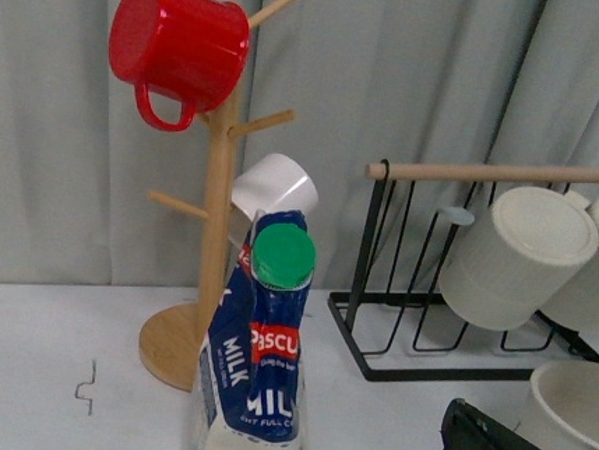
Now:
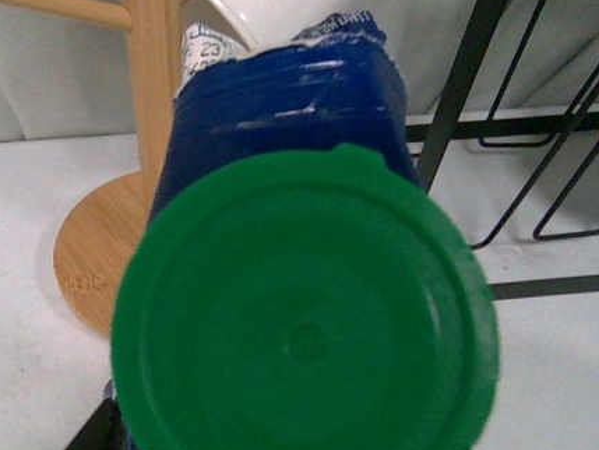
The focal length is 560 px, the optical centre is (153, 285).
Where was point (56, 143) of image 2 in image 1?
[132, 288]
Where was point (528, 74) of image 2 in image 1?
[407, 267]
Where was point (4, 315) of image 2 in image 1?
[107, 371]
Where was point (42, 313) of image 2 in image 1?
[130, 372]
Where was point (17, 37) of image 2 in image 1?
[130, 223]
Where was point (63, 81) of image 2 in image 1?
[147, 250]
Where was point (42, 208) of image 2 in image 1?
[126, 321]
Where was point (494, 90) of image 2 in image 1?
[391, 274]
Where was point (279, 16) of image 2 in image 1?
hidden
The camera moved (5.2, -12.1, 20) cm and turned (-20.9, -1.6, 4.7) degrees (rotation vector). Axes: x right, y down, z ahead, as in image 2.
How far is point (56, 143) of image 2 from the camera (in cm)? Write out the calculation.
In image 1: (132, 288)
Lens distortion: small
Without the rotation = (132, 288) rotated by (20.9, 1.6, -4.7) degrees = (138, 76)
Parallax in x = 138 - 56 = 82 px
Pixels from centre = 138 - 153 = -15 px
Depth = (focal length · move right - pixels from centre · move ahead) / parallax = (560 · 5.2 - (-15) · 20) / 82 = (2912 - (-300)) / 82 = 3212 / 82 = 39.2 cm
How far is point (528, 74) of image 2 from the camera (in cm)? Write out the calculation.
In image 1: (407, 267)
Lens distortion: small
Without the rotation = (407, 267) rotated by (20.9, 1.6, -4.7) degrees = (439, 24)
Parallax in x = 439 - 528 = -89 px
Pixels from centre = 439 - 153 = 286 px
Depth = (focal length · move right - pixels from centre · move ahead) / parallax = (560 · 5.2 - 286 · 20) / (-89) = (2912 - 5720) / (-89) = -2808 / (-89) = 31.6 cm
